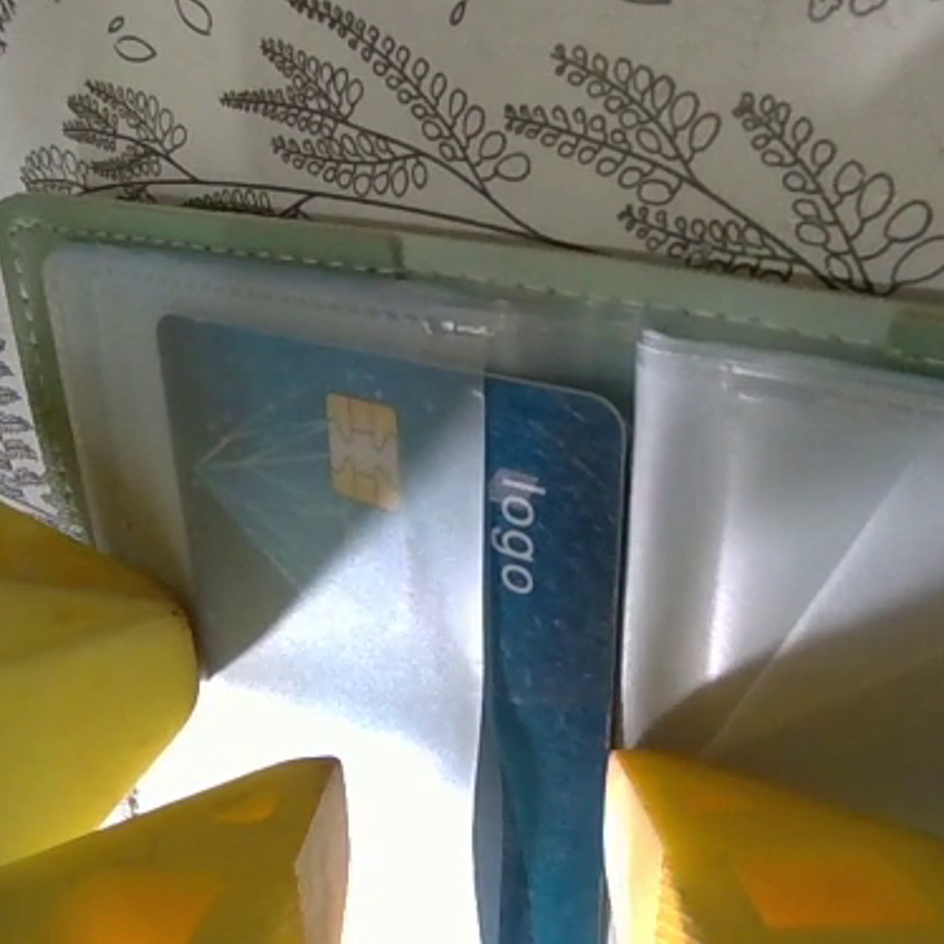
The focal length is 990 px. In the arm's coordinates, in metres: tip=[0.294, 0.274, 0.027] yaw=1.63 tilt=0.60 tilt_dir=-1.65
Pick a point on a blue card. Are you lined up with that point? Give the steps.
Blue card: at (548, 654)
Going straight down, the gripper lands at: (529, 746)
Error right in the image ≈ 0.002 m
Error up in the image ≈ 0.011 m
Image right, in the arm's axes = (cos(yaw), sin(yaw)) = (cos(1.63), sin(1.63)) = (-0.059, 0.998)
Image up, in the arm's axes = (-sin(yaw), cos(yaw)) = (-0.998, -0.059)
Move = error right × image right + error up × image up = 0.002 × (-0.059, 0.998) + 0.011 × (-0.998, -0.059) = (-0.011, 0.001) m
Goal = tip + move = (0.294, 0.274) + (-0.011, 0.001) = (0.283, 0.275) m
Length of the move = √((-0.011)² + 0.001²) = 0.011 m
Lined up (within 0.02 m)? 0.011 < 0.02, so yes
